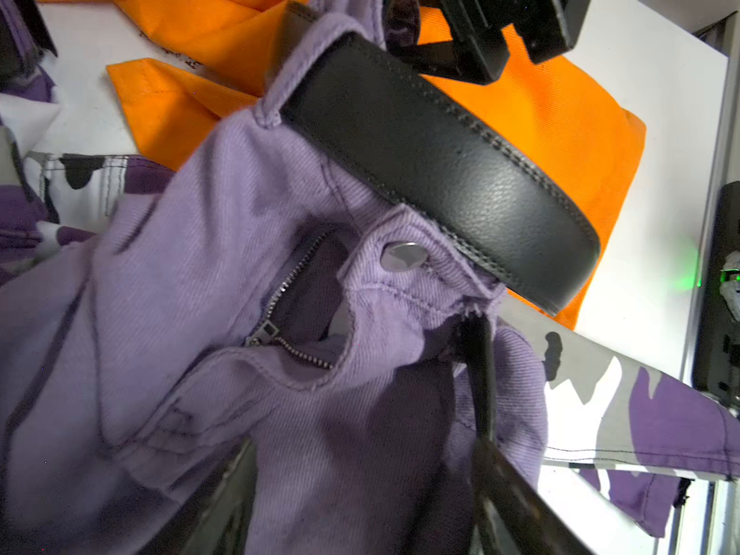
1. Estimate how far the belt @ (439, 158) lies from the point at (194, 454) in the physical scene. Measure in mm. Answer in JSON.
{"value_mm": 127}
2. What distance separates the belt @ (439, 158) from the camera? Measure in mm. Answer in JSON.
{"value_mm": 80}
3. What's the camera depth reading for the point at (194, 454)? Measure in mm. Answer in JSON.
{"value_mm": 115}
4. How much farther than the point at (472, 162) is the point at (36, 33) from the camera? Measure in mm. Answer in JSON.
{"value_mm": 101}
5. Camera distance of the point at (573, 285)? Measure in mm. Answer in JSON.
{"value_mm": 96}
